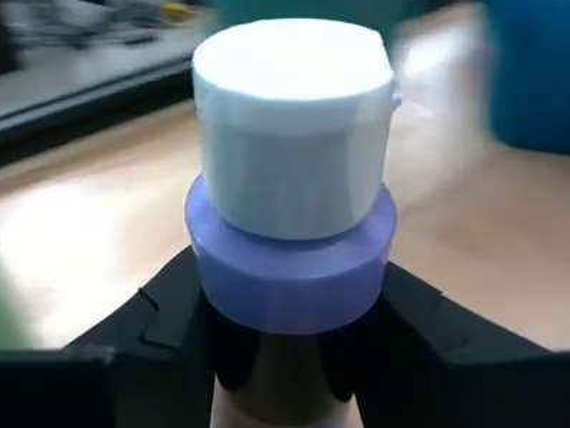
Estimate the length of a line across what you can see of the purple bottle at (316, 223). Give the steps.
Physical size ≈ 3.0 cm
Edges: (186, 222), (394, 224)
Apparent size = √((394 - 186)² + (224 - 222)²) = 208 px
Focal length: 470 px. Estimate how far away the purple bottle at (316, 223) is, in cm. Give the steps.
Depth = focal length · physical size / apparent size = 470 · 3.0 / 208 = 6.8 cm
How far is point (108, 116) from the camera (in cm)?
23.7
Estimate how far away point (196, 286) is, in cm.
7.7
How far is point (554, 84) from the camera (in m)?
0.182
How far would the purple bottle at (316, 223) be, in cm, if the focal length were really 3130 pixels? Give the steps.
Depth = focal length · physical size / apparent size = 3130 · 3.0 / 208 = 45.1 cm
